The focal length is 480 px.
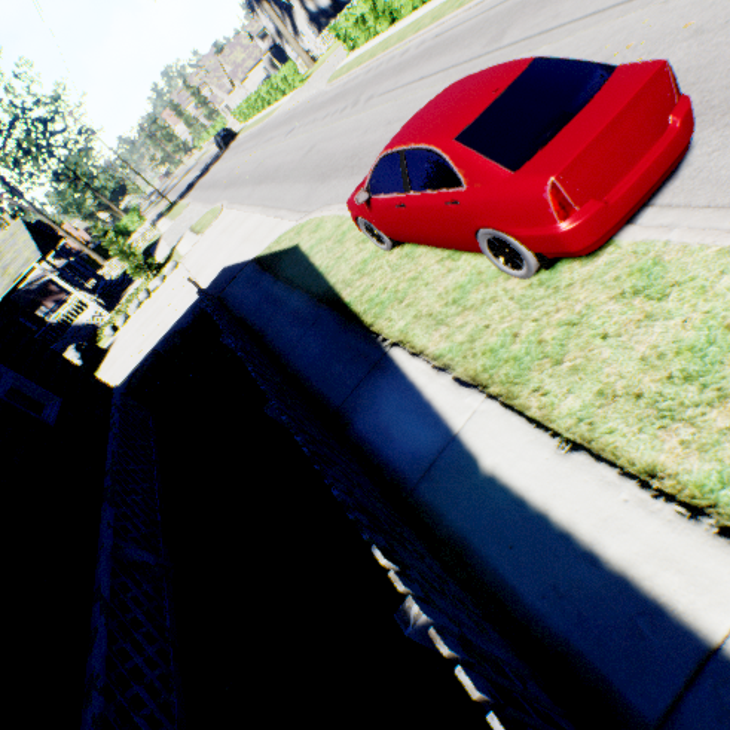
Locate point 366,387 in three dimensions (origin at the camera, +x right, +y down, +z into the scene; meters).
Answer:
(0.01, 0.24, 5.72)

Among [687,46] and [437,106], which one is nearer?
[437,106]

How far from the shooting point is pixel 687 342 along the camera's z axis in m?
3.43

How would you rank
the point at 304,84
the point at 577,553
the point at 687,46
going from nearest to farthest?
the point at 577,553 < the point at 687,46 < the point at 304,84

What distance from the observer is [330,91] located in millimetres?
23676

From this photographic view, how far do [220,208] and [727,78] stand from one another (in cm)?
2165

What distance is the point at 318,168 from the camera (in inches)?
575

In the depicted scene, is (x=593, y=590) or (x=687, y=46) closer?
(x=593, y=590)

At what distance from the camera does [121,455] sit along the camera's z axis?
8.05m

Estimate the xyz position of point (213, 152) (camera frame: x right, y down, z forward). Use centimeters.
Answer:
(-1990, -2799, 5987)

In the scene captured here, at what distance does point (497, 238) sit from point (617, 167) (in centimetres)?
120

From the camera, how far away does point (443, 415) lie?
4606mm

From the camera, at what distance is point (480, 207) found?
448 cm

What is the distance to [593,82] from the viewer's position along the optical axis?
4127mm

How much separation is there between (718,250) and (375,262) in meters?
4.76

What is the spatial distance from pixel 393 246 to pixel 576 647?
18.7 ft

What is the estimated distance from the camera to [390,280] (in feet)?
22.7

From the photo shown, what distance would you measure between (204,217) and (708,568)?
2622cm

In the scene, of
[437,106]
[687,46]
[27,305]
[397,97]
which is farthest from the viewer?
[27,305]

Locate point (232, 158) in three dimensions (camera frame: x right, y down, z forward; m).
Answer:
(-10.58, -16.58, 36.53)

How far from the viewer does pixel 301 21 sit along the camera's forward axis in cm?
4639

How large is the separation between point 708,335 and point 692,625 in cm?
187

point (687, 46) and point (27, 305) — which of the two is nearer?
point (687, 46)
